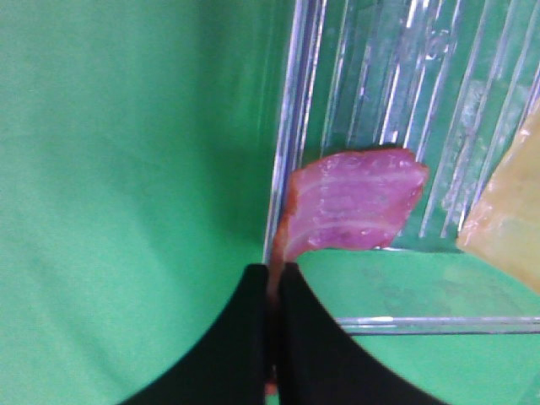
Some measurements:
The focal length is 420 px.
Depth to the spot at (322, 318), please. The spot at (322, 318) sits about 0.087 meters away.
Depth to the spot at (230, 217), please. The spot at (230, 217) sits about 0.181 meters away.
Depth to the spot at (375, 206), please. The spot at (375, 206) sits about 0.184 meters away.
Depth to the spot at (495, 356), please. The spot at (495, 356) sits about 0.241 meters away.
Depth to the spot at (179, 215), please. The spot at (179, 215) sits about 0.177 meters away.
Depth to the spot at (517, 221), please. The spot at (517, 221) sits about 0.185 meters away.
